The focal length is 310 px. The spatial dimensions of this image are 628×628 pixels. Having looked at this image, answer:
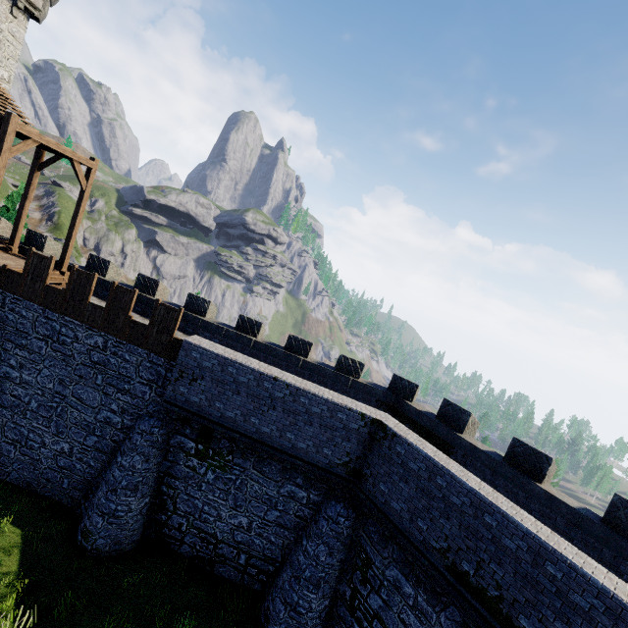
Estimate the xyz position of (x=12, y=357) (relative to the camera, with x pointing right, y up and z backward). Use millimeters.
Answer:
(-13145, -1902, -13680)

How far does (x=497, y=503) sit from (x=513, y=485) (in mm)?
3951

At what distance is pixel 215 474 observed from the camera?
1299 cm

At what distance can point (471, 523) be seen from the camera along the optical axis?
8.77m

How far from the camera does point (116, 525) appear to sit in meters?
12.0

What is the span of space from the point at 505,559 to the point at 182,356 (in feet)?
39.1

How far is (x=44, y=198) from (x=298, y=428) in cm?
8632

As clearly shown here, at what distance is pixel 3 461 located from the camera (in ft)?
46.0

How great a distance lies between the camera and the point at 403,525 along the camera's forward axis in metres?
10.1

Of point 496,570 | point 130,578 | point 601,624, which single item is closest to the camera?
point 601,624

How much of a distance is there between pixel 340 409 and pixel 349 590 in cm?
659

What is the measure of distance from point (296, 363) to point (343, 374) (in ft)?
8.09

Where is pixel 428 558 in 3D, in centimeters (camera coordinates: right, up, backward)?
(341, -731, -938)

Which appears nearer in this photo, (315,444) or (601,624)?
(601,624)

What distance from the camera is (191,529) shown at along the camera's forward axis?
43.5ft

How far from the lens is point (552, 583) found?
24.0ft

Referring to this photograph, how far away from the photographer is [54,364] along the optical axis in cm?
1348

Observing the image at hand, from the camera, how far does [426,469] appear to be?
9992 mm

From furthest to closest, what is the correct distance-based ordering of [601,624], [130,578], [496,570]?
[130,578]
[496,570]
[601,624]

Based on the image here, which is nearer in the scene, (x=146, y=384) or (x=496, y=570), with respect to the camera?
(x=496, y=570)

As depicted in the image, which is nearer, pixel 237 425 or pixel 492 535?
pixel 492 535

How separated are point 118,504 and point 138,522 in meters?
1.23

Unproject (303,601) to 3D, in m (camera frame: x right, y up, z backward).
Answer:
(-0.37, -10.18, -11.13)
